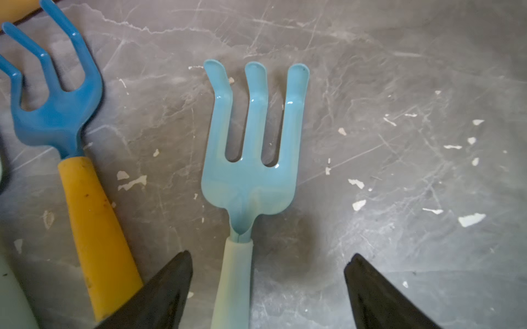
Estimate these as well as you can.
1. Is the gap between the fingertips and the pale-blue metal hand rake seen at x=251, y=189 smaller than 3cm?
No
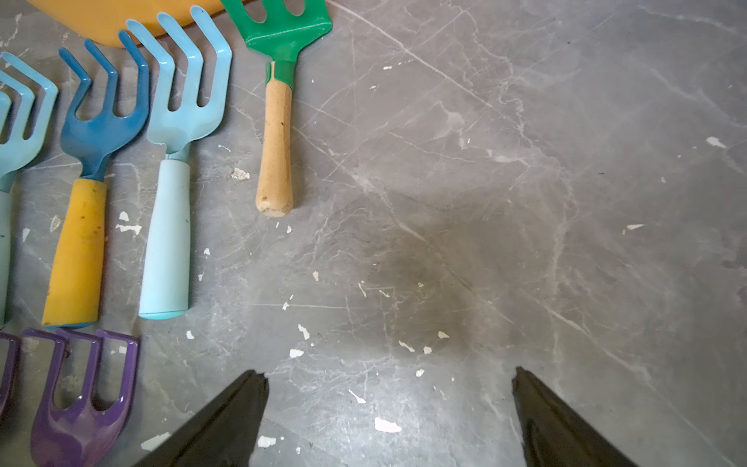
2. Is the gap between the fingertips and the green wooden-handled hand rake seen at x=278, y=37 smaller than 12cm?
No
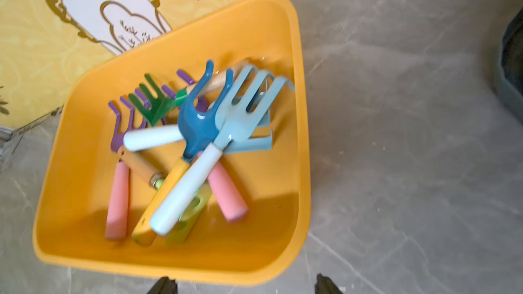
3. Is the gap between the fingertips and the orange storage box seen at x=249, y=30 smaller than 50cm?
Yes
